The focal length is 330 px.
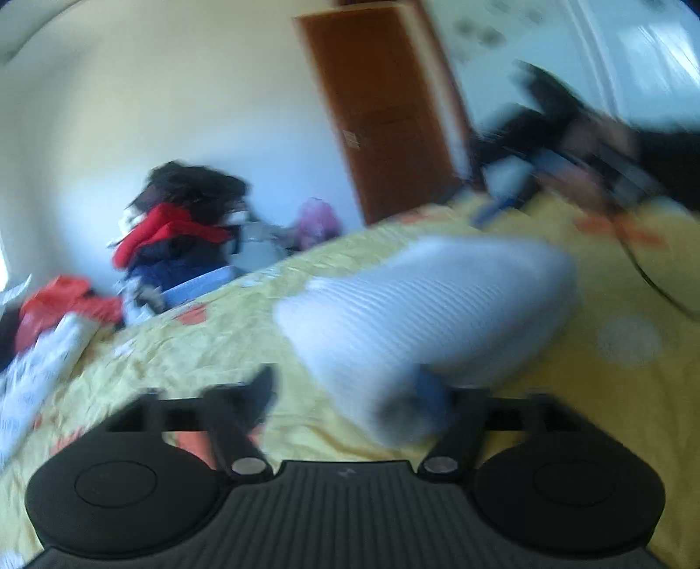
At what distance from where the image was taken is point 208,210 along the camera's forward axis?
1830 mm

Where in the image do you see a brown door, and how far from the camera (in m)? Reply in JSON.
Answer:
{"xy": [385, 114], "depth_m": 2.306}

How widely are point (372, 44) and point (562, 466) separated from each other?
290.3 centimetres

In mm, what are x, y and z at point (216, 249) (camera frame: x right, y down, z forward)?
(-742, -247, 1782)

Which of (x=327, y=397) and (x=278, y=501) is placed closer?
(x=278, y=501)

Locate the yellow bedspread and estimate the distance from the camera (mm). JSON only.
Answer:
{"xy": [210, 346], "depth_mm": 442}

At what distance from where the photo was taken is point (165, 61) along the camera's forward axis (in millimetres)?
1810

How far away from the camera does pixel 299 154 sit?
2297 millimetres

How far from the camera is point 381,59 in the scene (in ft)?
7.074

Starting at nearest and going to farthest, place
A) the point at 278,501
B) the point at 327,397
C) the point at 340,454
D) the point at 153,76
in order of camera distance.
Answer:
the point at 278,501
the point at 340,454
the point at 327,397
the point at 153,76

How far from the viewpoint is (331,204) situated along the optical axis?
2445 millimetres

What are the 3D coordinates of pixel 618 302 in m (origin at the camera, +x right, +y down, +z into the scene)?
(0.261, 0.010, 0.232)

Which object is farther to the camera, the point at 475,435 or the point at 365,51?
the point at 365,51

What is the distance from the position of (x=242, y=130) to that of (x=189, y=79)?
65.1 centimetres

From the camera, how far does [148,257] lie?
5.059 feet

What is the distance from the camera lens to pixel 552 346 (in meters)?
0.224

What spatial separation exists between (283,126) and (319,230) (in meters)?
0.880

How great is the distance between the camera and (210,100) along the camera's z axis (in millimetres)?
2013

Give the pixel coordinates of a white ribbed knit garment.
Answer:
(420, 315)

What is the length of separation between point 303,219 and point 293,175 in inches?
16.52
